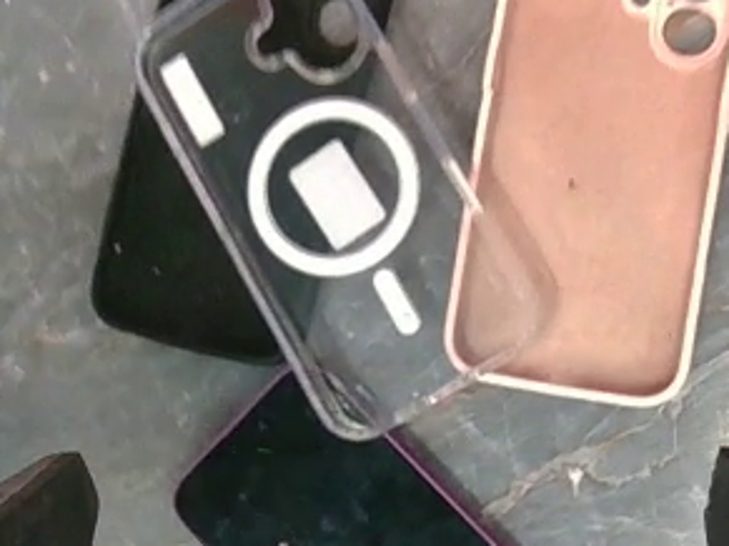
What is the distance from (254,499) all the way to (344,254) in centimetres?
8.5

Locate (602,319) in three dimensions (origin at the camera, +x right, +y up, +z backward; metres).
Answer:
(0.075, -0.015, -0.335)

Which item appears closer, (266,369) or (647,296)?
(647,296)

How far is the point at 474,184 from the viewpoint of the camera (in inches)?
13.36

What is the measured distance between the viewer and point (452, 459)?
0.34 m

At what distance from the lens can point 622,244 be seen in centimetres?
33.5

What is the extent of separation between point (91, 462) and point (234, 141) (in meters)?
0.12

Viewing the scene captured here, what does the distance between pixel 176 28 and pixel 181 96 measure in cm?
2.3

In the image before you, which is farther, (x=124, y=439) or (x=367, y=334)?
(x=124, y=439)

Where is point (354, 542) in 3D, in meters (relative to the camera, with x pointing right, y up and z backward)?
(-0.003, -0.087, -0.341)

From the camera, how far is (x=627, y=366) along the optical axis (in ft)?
1.09

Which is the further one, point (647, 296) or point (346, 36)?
point (346, 36)

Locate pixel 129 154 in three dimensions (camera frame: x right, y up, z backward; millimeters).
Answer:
(-79, 40, -374)

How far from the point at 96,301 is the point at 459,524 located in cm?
14.4

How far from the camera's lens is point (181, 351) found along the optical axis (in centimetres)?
37.0

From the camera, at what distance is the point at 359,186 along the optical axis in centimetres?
34.5

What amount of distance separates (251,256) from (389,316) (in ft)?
0.16

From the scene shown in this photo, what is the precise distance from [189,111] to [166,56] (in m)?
0.02

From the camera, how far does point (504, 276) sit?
1.108 ft

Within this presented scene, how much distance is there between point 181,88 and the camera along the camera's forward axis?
1.187 ft

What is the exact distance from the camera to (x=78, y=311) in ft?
1.25
